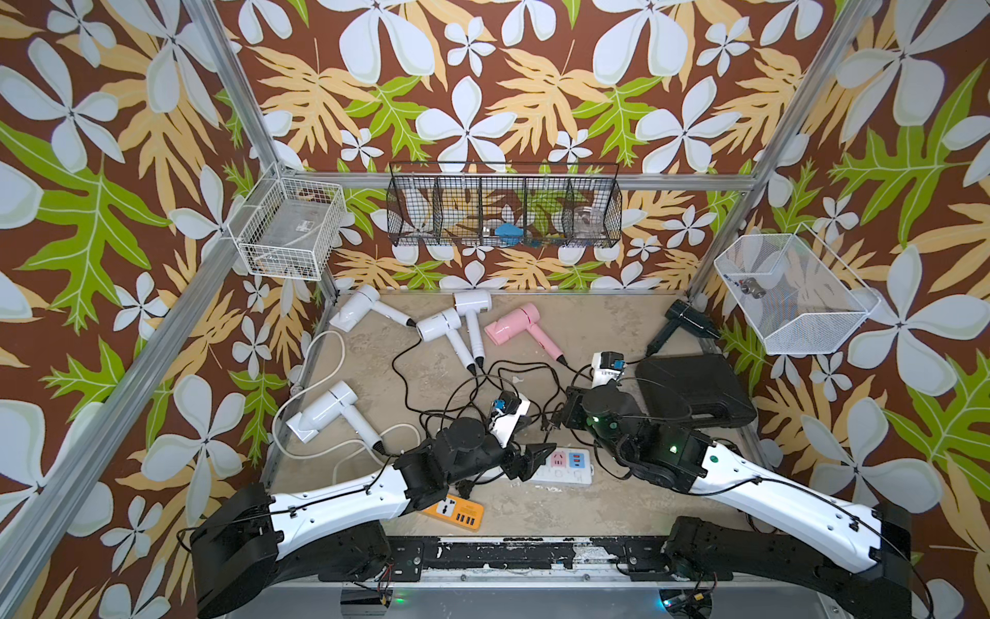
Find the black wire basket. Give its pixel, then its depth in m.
(540, 205), 0.995 m
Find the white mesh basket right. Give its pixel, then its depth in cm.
(796, 295), 83.2 cm
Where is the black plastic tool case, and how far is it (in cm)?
(692, 392), 93.1 cm
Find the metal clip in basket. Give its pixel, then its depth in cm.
(750, 285), 87.4 cm
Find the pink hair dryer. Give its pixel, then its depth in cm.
(523, 319), 109.4 cm
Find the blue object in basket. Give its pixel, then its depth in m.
(511, 234), 0.960 m
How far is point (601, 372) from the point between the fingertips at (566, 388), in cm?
11.0
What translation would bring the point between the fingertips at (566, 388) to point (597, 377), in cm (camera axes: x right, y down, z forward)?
3.5, -3.5, -9.9
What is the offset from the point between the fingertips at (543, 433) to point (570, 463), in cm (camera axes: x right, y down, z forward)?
7.8, 10.4, 13.0
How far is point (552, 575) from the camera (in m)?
0.748
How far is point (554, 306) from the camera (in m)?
1.198
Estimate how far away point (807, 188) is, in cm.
81.8
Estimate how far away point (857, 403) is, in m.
0.690
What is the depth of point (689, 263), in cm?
118.9
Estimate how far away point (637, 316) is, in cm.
117.5
